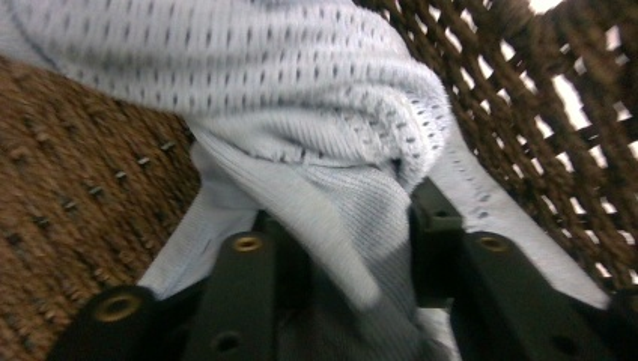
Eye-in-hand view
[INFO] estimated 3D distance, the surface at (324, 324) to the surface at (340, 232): 2 centimetres
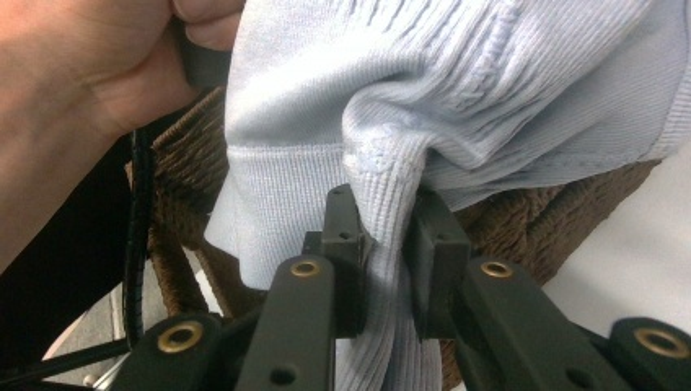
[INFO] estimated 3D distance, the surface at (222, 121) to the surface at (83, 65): 19 centimetres
